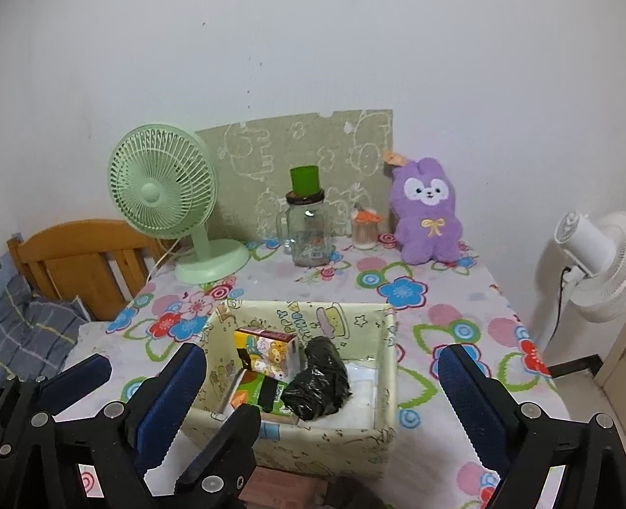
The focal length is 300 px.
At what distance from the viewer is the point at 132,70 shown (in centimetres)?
53.3

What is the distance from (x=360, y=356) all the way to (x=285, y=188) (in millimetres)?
440

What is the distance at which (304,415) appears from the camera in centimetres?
23.5

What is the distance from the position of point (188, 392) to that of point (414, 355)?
32.0 centimetres

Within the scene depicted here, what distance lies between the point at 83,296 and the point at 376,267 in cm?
101.5

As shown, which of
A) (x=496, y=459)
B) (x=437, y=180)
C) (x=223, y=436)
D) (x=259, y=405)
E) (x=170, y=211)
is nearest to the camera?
(x=496, y=459)

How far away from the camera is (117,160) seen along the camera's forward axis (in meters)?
0.419

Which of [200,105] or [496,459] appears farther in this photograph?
[200,105]

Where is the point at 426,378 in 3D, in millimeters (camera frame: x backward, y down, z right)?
(-314, 146, 134)

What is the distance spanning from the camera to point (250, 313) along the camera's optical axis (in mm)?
329

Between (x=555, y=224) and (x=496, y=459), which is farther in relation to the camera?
(x=555, y=224)

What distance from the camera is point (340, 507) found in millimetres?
171

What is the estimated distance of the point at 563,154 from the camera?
525 millimetres

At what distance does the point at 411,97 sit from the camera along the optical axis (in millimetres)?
535

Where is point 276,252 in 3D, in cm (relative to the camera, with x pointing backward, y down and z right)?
(-65.2, -0.5, -7.9)

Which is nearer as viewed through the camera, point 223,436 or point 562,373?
point 223,436

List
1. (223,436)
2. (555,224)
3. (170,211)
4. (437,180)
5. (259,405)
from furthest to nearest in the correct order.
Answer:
(555,224) → (437,180) → (170,211) → (259,405) → (223,436)

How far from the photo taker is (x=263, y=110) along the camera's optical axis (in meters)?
0.579

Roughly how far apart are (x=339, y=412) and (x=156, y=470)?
0.215 metres

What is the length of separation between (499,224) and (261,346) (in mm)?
640

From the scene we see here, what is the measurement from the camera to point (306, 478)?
8.63 inches

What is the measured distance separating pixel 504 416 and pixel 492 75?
2.275 ft

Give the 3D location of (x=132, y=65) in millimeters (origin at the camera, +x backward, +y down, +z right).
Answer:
(-526, -465, -445)
